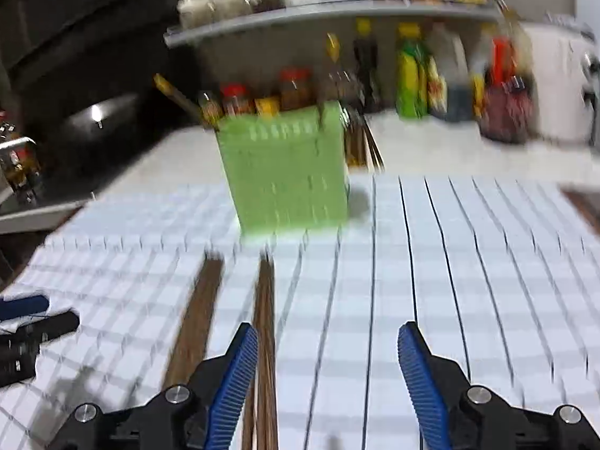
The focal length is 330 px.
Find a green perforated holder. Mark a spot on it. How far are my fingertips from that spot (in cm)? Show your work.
Where the fingertips would meet: at (328, 340), depth ≈ 12.9 cm
Green perforated holder: at (285, 165), depth ≈ 34.7 cm
Forward = object depth - fingertip depth = 34.7 - 12.9 = 21.8 cm
Right of the fingertips ≈ -4.6 cm
Down from the fingertips ≈ -12.8 cm
Distance = √(forward² + right² + down²) = √(21.8² + (-4.6)² + (-12.8)²) = 25.7 cm
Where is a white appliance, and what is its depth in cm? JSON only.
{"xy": [565, 62], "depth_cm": 46.9}
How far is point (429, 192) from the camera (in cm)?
45.3
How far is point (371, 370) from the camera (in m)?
0.241
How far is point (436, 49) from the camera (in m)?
0.634
